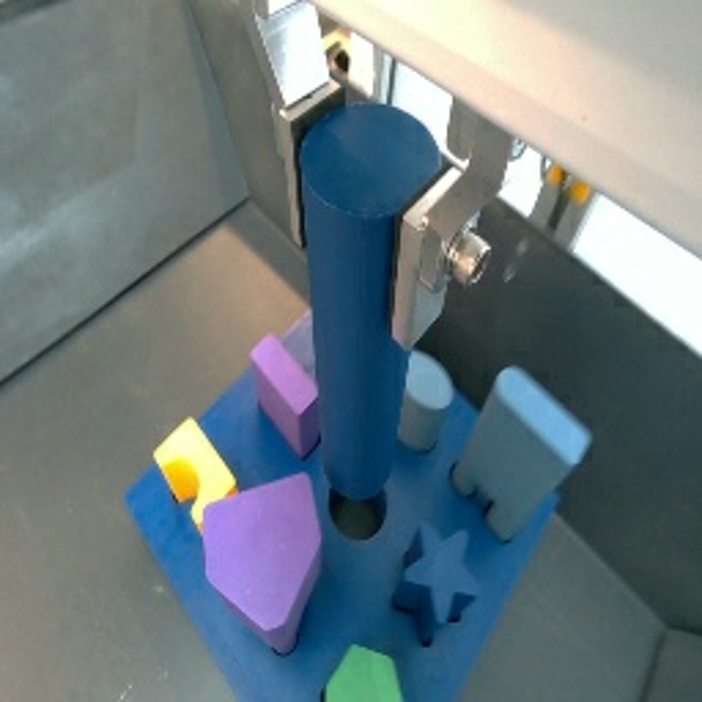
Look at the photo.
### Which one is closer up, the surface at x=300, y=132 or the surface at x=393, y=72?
The surface at x=300, y=132.

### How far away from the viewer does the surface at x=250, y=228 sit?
49.5 cm.

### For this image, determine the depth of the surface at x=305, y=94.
12.7 cm.

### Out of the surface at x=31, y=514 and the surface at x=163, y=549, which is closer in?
The surface at x=163, y=549.

